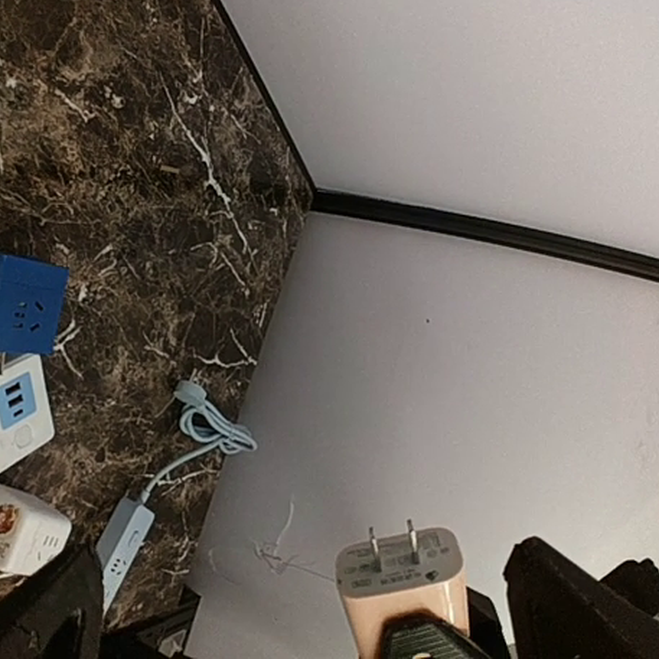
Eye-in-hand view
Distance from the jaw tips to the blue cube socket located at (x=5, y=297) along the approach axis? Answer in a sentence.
Looking down the gripper's axis, the fingertips are behind the blue cube socket located at (x=5, y=297) by 17.4cm.
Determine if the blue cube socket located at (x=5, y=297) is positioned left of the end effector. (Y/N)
Y
